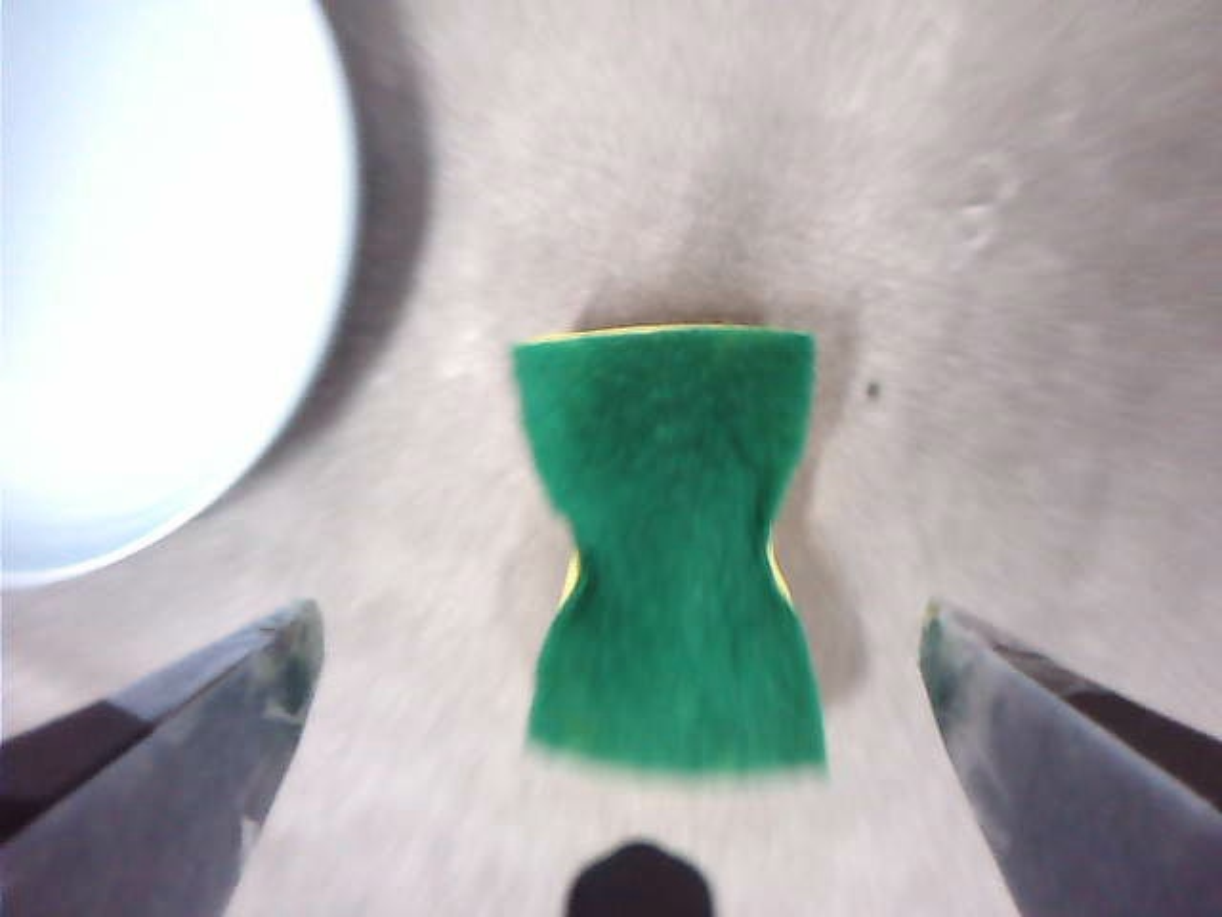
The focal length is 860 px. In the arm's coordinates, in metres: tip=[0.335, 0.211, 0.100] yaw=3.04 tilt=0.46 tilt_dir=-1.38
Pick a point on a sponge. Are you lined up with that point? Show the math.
Sponge: at (673, 545)
Spot straight below the gripper: (663, 588)
Error right in the picture ≈ 0.002 m
Error up in the picture ≈ 0.009 m
Picture right, in the arm's axes = (cos(yaw), sin(yaw)) = (cos(3.04), sin(3.04)) = (-0.995, 0.101)
Picture up, in the arm's axes = (-sin(yaw), cos(yaw)) = (-0.101, -0.995)
Move = error right × picture right + error up × picture up = 0.002 × (-0.995, 0.101) + 0.009 × (-0.101, -0.995) = (-0.003, -0.009) m
Goal = tip + move = (0.335, 0.211) + (-0.003, -0.009) = (0.332, 0.202) m
Distance to move = √((-0.003)² + (-0.009)²) = 0.009 m
Lined up (within 0.02 m)? 0.009 < 0.02, so yes
